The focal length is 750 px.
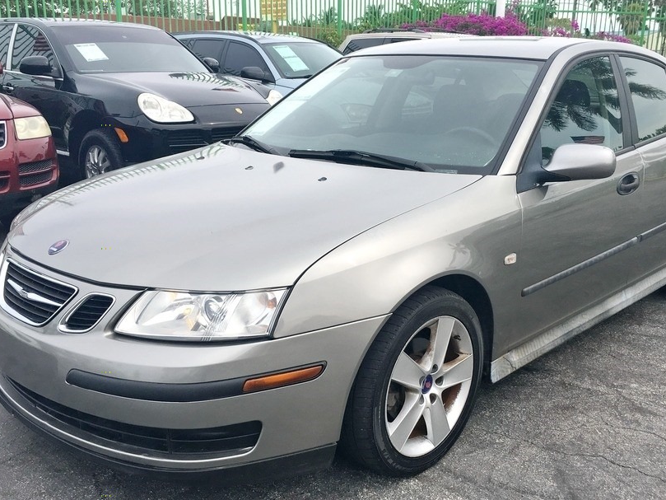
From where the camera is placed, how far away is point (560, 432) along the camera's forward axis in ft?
10.1

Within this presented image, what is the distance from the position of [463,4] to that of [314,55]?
39.7 ft

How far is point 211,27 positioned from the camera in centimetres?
1450

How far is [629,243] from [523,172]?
1.02m

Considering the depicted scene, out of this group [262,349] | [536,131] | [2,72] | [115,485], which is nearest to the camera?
[262,349]

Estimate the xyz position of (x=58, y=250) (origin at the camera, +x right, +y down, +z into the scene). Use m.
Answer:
(-0.94, 0.00, 2.61)

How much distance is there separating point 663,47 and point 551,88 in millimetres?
20651

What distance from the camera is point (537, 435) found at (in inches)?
120

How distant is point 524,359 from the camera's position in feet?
10.6

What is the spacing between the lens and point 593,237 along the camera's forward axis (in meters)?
3.42

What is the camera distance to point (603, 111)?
11.9 ft

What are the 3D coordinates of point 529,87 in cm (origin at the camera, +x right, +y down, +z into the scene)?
(86, -71, 329)

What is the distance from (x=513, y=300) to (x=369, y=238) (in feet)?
2.76

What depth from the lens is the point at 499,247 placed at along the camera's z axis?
114 inches

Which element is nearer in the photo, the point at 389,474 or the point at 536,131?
the point at 389,474

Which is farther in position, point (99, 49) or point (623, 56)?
point (99, 49)

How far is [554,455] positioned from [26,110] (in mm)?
4612

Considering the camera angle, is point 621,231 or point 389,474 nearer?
point 389,474

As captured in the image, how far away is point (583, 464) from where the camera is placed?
9.28 feet

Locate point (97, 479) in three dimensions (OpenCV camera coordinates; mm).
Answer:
(-837, 817, 2681)

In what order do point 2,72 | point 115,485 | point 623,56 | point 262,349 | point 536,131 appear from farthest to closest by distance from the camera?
point 2,72
point 623,56
point 536,131
point 115,485
point 262,349

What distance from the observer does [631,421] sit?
10.4ft

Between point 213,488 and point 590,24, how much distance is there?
2196 cm
